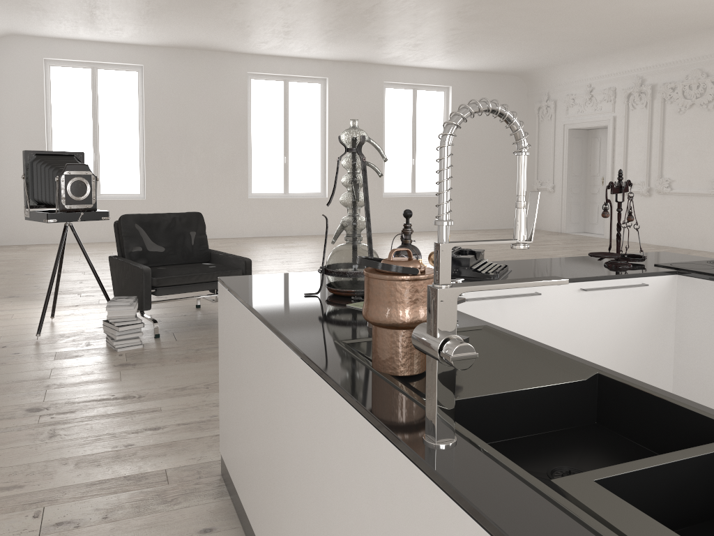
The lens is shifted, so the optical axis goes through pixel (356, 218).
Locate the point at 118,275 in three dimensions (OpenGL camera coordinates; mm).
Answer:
(-2076, -494, -5373)

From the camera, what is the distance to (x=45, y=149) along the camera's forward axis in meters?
11.5

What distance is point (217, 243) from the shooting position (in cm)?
1189

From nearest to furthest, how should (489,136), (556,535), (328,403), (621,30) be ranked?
1. (556,535)
2. (328,403)
3. (621,30)
4. (489,136)

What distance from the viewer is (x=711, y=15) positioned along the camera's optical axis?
9493mm

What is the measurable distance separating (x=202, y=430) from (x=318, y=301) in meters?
1.46

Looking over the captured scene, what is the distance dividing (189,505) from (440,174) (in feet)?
6.84

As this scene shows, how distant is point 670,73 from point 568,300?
10715 mm

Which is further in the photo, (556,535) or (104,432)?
(104,432)

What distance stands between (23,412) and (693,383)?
3501mm

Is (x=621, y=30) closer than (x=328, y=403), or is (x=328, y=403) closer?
(x=328, y=403)

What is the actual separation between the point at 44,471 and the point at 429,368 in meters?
2.47

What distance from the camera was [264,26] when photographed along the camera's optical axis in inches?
411

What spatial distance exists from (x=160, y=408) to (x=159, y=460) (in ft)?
2.22

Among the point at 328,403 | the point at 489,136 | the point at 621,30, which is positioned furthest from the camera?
the point at 489,136

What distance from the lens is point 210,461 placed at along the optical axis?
9.41 feet

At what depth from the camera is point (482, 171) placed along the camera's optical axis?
49.8 feet

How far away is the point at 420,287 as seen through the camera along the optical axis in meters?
1.35

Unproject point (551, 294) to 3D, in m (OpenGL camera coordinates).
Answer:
(0.84, -0.33, -2.67)

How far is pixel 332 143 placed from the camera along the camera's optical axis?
537 inches

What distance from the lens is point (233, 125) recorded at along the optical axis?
42.0 feet

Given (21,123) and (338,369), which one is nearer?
(338,369)

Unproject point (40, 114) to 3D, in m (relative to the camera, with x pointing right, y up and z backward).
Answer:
(-5.87, 1.93, -11.42)
